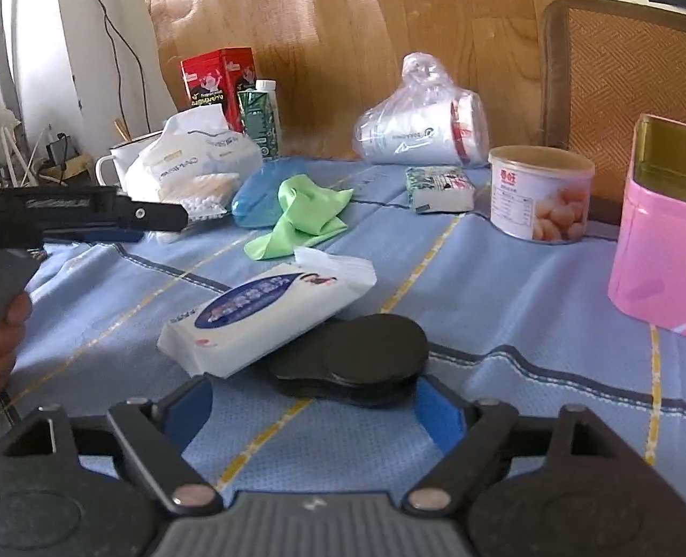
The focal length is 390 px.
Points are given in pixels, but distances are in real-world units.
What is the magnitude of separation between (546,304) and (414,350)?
0.305ft

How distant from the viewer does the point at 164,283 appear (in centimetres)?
26.8

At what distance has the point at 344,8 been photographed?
47.9cm

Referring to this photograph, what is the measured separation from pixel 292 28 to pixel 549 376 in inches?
23.53

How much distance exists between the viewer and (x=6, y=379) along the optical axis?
0.17m

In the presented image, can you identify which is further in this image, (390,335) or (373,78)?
(373,78)

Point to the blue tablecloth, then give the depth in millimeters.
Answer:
(509, 308), 192 millimeters

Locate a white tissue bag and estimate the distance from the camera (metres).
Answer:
(193,158), 0.401 metres

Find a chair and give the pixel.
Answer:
(642, 78)

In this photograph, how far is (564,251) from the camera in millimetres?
235

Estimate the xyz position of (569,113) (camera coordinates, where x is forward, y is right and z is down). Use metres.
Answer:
(0.382, 0.269, -0.193)

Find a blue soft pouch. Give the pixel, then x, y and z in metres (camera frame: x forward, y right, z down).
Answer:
[257,190], at (0.338, -0.074, -0.078)

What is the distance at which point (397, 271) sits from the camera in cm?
24.0

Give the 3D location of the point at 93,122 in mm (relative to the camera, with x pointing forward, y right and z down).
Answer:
(708, -546, -354)

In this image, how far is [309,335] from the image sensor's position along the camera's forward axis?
0.16 m

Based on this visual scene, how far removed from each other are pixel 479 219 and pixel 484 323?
0.13m

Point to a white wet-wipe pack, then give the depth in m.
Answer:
(268, 313), 0.156 m

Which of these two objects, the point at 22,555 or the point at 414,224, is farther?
the point at 414,224

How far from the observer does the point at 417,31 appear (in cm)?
45.5

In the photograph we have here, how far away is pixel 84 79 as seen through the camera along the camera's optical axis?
2.142 ft

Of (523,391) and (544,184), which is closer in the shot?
(523,391)

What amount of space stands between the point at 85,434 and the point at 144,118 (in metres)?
0.91

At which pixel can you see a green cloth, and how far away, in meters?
(306,211), 0.296 meters
